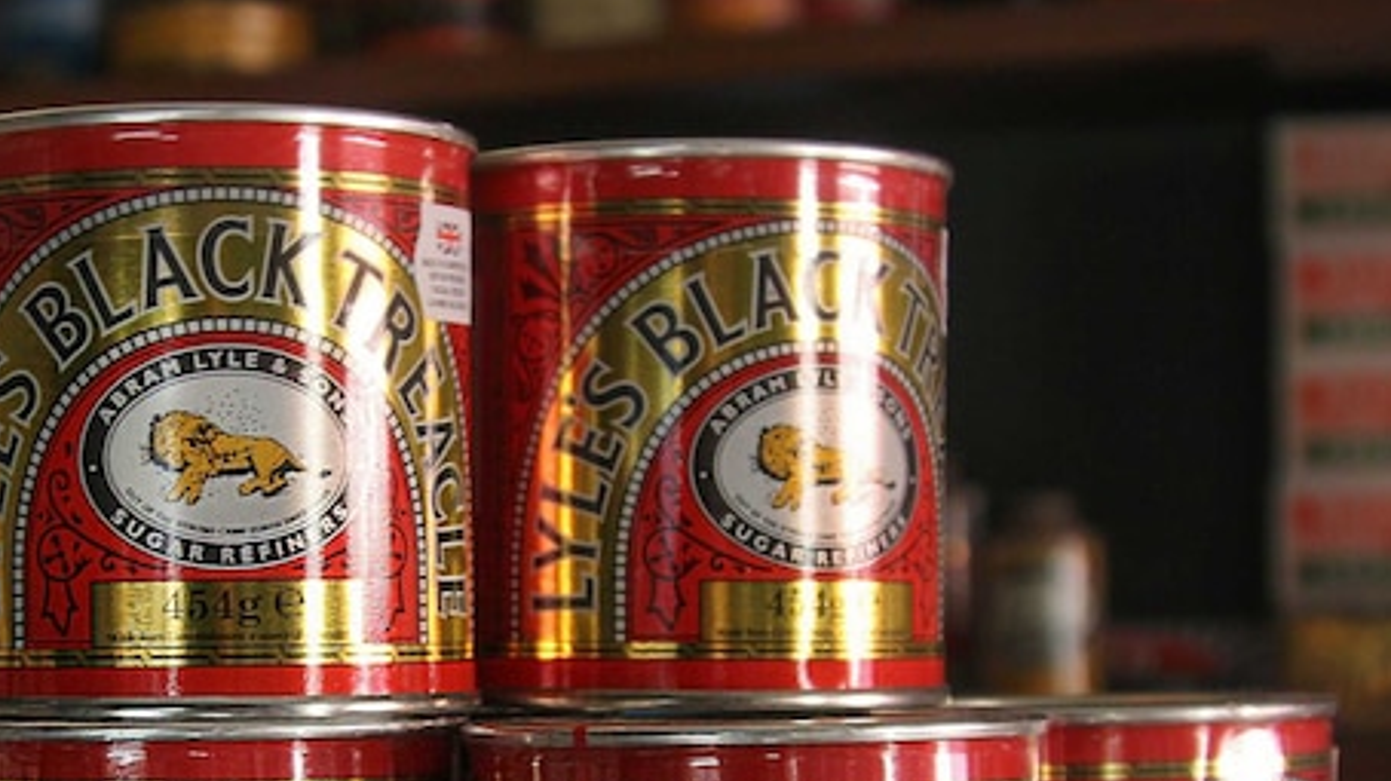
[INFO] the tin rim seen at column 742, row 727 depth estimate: 56.2 centimeters
